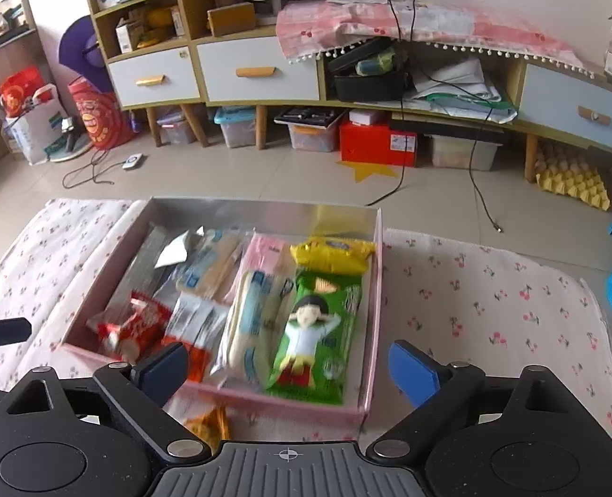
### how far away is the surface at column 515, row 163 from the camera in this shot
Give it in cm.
~98.3 centimetres

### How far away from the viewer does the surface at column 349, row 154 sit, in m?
~1.032 metres

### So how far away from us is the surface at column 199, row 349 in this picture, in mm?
~253 millimetres

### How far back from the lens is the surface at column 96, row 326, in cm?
~26.9 centimetres

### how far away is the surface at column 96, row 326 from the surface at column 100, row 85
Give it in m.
~1.256 metres

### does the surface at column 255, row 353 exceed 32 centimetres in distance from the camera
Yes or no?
No

